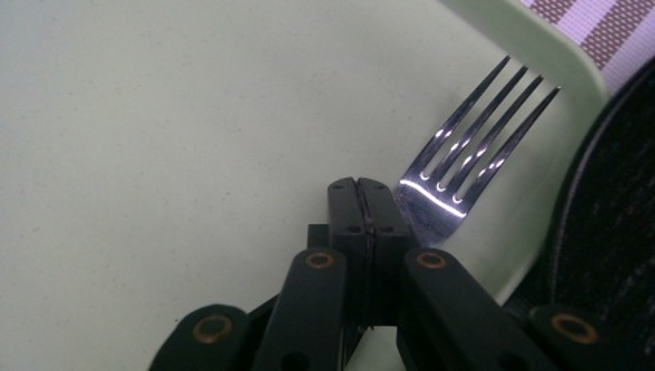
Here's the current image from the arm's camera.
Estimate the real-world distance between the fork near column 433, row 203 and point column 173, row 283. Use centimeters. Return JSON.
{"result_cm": 8.9}
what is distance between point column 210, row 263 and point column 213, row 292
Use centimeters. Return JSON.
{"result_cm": 1.0}
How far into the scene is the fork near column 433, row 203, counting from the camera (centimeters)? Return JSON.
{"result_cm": 10.0}
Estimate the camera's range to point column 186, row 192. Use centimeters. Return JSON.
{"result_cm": 11.8}
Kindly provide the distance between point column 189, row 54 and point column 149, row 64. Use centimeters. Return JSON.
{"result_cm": 1.5}
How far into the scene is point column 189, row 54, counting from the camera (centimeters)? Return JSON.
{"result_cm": 12.4}
